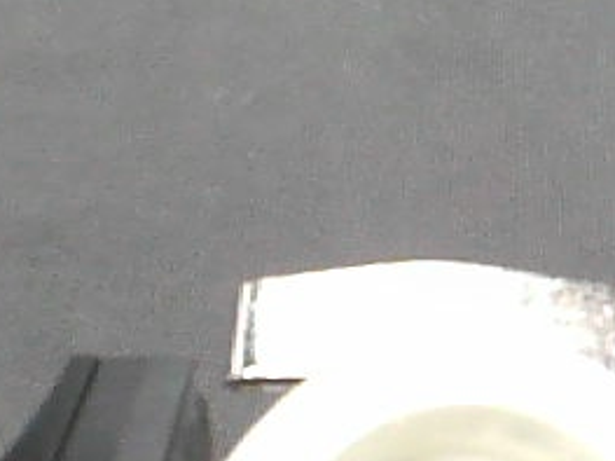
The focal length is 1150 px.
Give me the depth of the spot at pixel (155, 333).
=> 0.548 m
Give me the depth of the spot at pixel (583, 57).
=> 0.678 m
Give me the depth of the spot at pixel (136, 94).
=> 0.666 m
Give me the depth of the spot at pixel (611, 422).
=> 0.095 m
